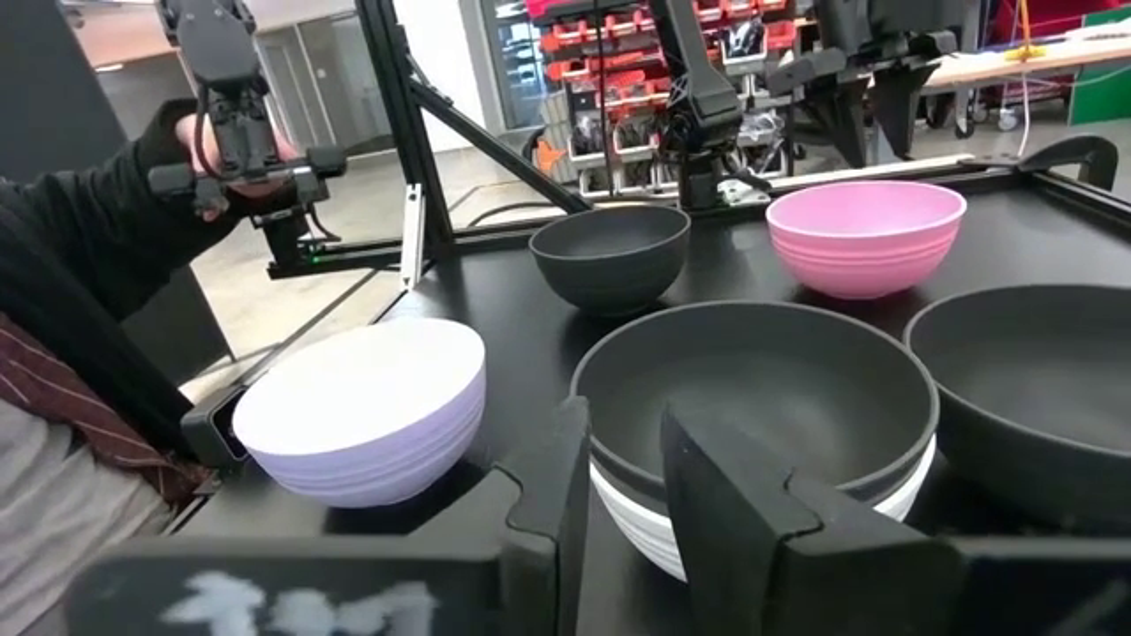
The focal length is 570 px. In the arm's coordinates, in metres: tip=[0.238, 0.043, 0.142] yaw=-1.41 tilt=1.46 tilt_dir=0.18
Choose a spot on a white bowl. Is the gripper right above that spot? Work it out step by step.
White bowl: at (645, 527)
Spot straight below the gripper: below the picture
Error right in the picture ≈ 0.000 m
Error up in the picture ≈ 0.070 m
Picture right, in the arm's axes = (cos(yaw), sin(yaw)) = (cos(-1.41), sin(-1.41)) = (0.160, -0.987)
Picture up, in the arm's axes = (-sin(yaw), cos(yaw)) = (0.987, 0.160)
Move = error right × picture right + error up × picture up = 0.000 × (0.160, -0.987) + 0.070 × (0.987, 0.160) = (0.069, 0.011) m
Goal = tip + move = (0.238, 0.043) + (0.069, 0.011) = (0.307, 0.054) m
Length of the move = √(0.069² + 0.011²) = 0.070 m
Lined up (within 0.02 m)? 0.070 ≥ 0.02, so no
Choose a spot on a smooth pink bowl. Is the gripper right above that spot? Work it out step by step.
Smooth pink bowl: at (834, 253)
Spot straight below the gripper: below the picture
Error right in the picture ≈ 0.179 m
Error up in the picture ≈ 0.330 m
Picture right, in the arm's axes = (cos(yaw), sin(yaw)) = (cos(-1.41), sin(-1.41)) = (0.160, -0.987)
Picture up, in the arm's axes = (-sin(yaw), cos(yaw)) = (0.987, 0.160)
Move = error right × picture right + error up × picture up = 0.179 × (0.160, -0.987) + 0.330 × (0.987, 0.160) = (0.354, -0.124) m
Goal = tip + move = (0.238, 0.043) + (0.354, -0.124) = (0.592, -0.081) m
Length of the move = √(0.354² + (-0.124)²) = 0.375 m
Lined up (within 0.02 m)? 0.375 ≥ 0.02, so no
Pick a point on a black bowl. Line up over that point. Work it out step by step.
Black bowl: at (619, 271)
Spot straight below the gripper: below the picture
Error right in the picture ≈ 0.011 m
Error up in the picture ≈ 0.344 m
Picture right, in the arm's axes = (cos(yaw), sin(yaw)) = (cos(-1.41), sin(-1.41)) = (0.160, -0.987)
Picture up, in the arm's axes = (-sin(yaw), cos(yaw)) = (0.987, 0.160)
Move = error right × picture right + error up × picture up = 0.011 × (0.160, -0.987) + 0.344 × (0.987, 0.160) = (0.341, 0.044) m
Goal = tip + move = (0.238, 0.043) + (0.341, 0.044) = (0.579, 0.087) m
Length of the move = √(0.341² + 0.044²) = 0.344 m
Lined up already (within 0.02 m)? 0.344 ≥ 0.02, so no
